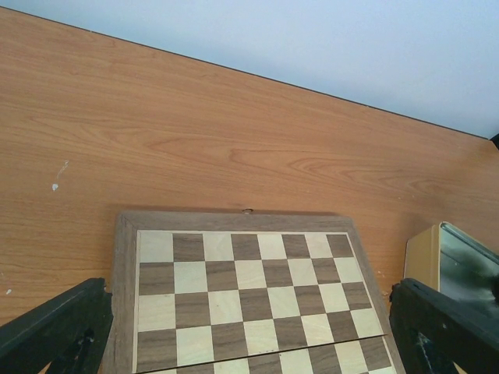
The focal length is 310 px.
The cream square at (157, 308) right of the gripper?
No

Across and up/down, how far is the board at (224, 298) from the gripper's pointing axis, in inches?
The gripper should go 1.0 inches to the left and 5.6 inches down.

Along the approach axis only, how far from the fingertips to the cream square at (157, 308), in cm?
12.1 centimeters forward.

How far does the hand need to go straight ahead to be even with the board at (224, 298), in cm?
That'd be 14.4 centimeters.

